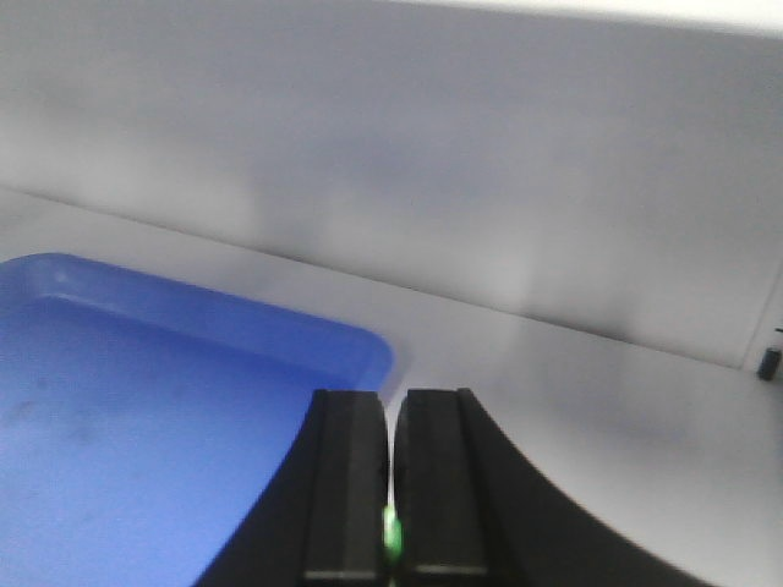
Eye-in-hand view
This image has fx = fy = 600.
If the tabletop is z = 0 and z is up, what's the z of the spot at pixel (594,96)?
18.7 cm.
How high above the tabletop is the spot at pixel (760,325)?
3.6 cm.
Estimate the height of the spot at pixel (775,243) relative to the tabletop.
10.2 cm.
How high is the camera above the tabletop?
27.1 cm.
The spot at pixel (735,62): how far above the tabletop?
22.0 cm.
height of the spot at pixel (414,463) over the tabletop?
20.3 cm.
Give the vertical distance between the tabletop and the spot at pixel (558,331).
0.0 cm.
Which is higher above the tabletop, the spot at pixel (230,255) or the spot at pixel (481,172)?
The spot at pixel (481,172).
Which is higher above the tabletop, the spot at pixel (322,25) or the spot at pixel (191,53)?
The spot at pixel (322,25).
